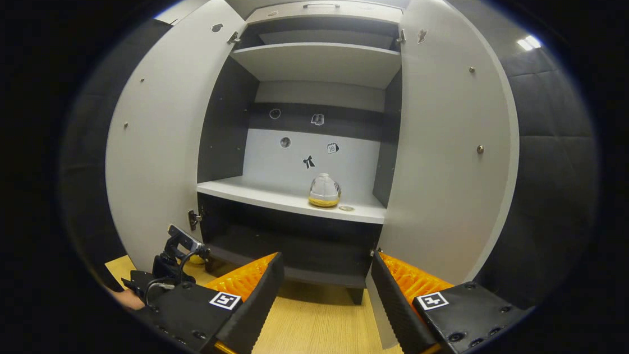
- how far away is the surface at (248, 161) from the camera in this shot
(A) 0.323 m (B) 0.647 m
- (B)
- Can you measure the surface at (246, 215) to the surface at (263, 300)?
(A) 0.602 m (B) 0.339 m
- (A)
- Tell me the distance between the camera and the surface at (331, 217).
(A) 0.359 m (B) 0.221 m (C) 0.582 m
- (A)
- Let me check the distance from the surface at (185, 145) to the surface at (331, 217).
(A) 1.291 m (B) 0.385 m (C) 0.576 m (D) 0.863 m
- (B)
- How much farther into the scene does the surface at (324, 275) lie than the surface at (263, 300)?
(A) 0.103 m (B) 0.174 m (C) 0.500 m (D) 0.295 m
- (D)
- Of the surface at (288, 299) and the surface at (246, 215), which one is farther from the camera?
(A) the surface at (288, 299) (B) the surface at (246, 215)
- (B)
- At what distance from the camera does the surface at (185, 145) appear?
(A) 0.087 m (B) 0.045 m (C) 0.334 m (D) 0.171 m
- (C)
